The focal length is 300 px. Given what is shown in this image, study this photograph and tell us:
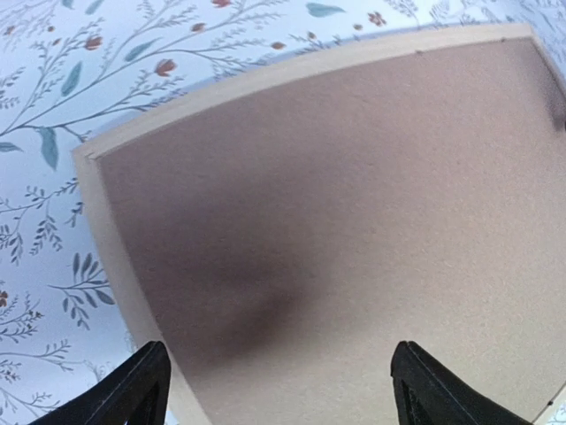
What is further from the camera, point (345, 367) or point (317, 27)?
point (317, 27)

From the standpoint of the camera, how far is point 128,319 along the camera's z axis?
0.482 feet

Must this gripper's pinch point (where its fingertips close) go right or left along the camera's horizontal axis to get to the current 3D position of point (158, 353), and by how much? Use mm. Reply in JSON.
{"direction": "left", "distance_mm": 41}

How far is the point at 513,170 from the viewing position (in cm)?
17.3

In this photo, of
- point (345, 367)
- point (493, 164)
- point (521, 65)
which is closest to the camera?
point (345, 367)

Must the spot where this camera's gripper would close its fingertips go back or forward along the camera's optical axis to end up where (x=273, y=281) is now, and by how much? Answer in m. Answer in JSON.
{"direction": "forward", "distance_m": 0.058}

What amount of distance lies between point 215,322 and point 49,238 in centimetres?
12.2

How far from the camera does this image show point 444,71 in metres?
0.182

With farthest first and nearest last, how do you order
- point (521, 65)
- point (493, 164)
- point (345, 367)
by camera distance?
point (521, 65), point (493, 164), point (345, 367)

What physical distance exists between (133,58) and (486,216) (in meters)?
0.265

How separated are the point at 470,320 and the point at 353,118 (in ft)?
0.471

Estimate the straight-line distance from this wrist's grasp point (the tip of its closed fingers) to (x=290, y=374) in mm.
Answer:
62

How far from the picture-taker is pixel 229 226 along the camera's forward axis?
0.512ft

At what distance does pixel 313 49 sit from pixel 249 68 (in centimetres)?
4.9

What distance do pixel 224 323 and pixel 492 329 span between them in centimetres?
16.8

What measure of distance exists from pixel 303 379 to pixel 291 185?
105 mm

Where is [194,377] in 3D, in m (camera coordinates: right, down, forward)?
(-0.047, 0.092, 0.142)

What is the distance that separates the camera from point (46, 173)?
0.161m

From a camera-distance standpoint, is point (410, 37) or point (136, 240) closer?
point (136, 240)

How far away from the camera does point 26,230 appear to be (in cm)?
15.3

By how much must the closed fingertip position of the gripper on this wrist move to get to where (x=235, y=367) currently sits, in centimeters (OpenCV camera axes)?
(-2.4, 3.2, 5.0)

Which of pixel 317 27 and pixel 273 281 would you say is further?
pixel 317 27

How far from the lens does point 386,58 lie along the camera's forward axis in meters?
0.180

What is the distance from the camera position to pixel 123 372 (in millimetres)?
68

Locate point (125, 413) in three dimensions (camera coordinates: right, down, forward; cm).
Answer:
(-4.2, 5.5, 6.1)

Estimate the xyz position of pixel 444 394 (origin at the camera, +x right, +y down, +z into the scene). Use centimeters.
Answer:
(4.1, 4.7, 5.8)

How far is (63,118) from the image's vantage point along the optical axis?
0.168 m
